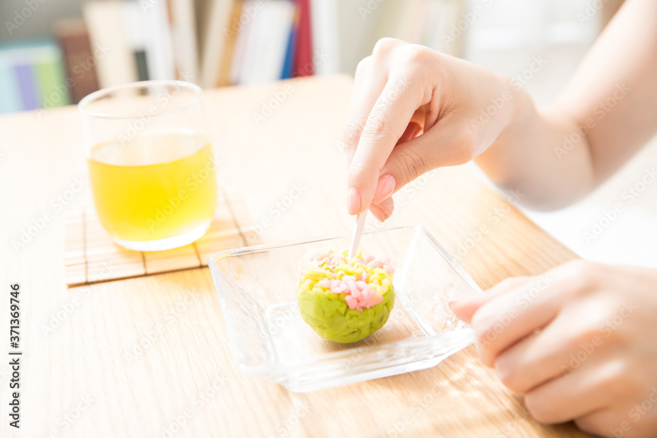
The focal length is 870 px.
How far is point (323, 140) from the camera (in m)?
0.665
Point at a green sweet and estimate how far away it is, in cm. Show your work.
Location: (340, 314)
Edges: (299, 306), (386, 321)
Span in the image = sqrt((386 - 299)^2 + (321 - 306)^2) = 88 px
Actual span ≈ 4.3 cm
Distance from the camera = focal length * actual span / span in the image = 870 * 4.3 / 88 = 42.5 cm
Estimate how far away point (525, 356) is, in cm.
37.6
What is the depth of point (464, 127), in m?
0.487
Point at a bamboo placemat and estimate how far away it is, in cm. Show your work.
Location: (128, 262)
Edges: (64, 259), (241, 232)
Span in the image = sqrt((241 - 64)^2 + (259 - 232)^2) = 179 px
Actual span ≈ 10.6 cm
Distance from the camera = focal length * actual span / span in the image = 870 * 10.6 / 179 = 51.5 cm
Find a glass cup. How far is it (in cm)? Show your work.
Location: (150, 163)
Edges: (133, 83), (167, 249)
Span in the image = sqrt((167 - 133)^2 + (249 - 83)^2) = 169 px
Actual span ≈ 9.6 cm
Distance from the camera = focal length * actual span / span in the image = 870 * 9.6 / 169 = 49.4 cm
